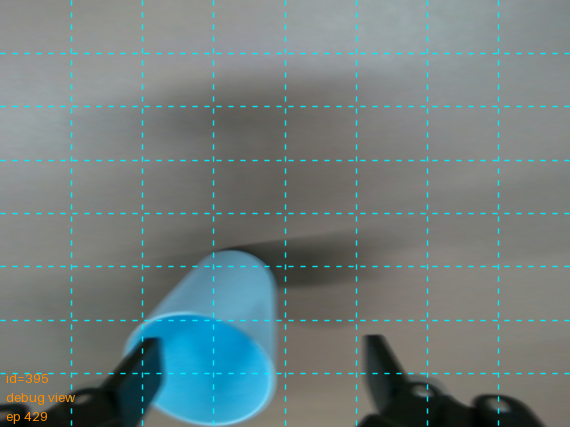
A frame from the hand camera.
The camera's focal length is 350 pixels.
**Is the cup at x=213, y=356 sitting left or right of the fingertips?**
Left

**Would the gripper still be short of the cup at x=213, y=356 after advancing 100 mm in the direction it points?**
No

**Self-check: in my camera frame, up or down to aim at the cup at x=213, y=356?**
Down

